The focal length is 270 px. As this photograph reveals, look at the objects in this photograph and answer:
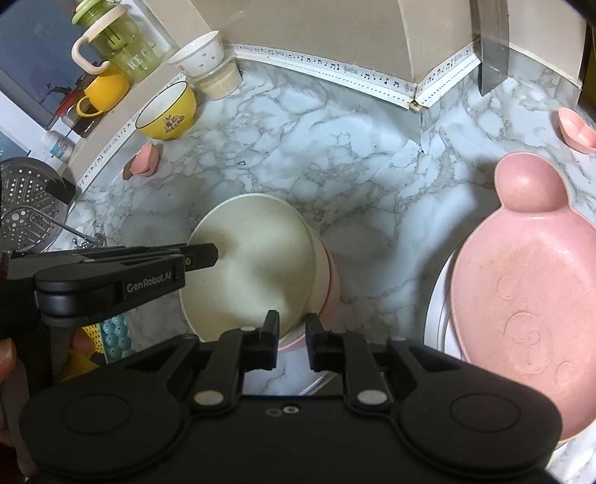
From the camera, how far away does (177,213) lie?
1.282ft

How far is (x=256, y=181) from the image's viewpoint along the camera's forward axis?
13.84 inches

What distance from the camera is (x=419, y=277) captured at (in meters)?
0.230

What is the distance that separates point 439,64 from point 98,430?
368mm

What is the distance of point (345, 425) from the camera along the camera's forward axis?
0.160ft

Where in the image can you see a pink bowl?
(333,287)

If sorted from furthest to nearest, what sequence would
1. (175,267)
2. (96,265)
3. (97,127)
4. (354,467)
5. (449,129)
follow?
1. (97,127)
2. (449,129)
3. (175,267)
4. (96,265)
5. (354,467)

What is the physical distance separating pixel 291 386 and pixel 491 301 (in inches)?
7.51

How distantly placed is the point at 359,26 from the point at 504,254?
0.836ft

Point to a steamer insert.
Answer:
(31,184)

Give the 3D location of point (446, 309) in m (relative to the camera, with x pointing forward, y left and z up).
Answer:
(0.186, -0.119, -0.043)

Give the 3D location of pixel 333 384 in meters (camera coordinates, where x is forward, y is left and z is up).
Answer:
(0.225, -0.037, -0.116)

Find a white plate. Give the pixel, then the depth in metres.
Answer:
[438, 317], 0.188 metres

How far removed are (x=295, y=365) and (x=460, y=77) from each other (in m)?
0.365

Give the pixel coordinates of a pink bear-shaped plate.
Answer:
(522,298)

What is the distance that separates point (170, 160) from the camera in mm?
467

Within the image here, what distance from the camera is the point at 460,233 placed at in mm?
229

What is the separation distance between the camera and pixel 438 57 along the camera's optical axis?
0.215 meters

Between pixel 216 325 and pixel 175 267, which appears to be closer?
pixel 175 267

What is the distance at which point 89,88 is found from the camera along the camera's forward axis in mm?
387

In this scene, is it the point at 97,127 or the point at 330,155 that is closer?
the point at 330,155
